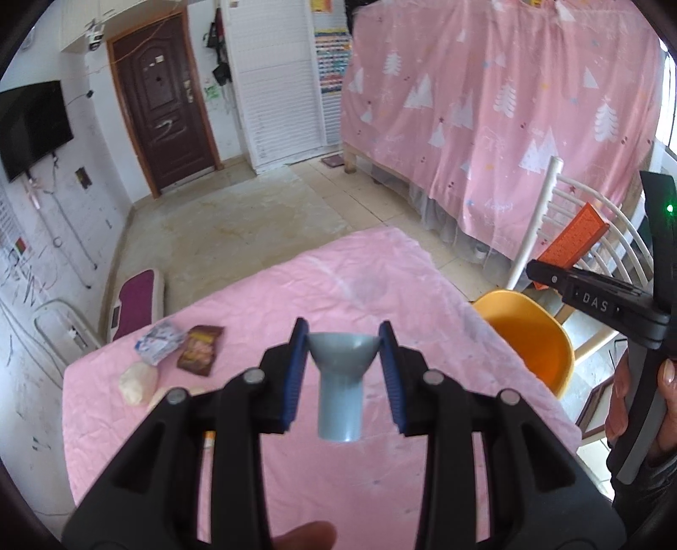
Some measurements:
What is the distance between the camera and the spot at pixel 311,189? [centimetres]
200.8 cm
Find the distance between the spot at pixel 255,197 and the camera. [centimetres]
200.3 cm
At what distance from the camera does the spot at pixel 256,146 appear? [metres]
2.171 m
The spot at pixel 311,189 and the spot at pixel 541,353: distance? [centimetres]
192.0 cm
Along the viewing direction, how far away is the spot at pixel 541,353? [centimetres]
37.0 cm
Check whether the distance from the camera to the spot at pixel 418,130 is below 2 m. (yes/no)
Yes
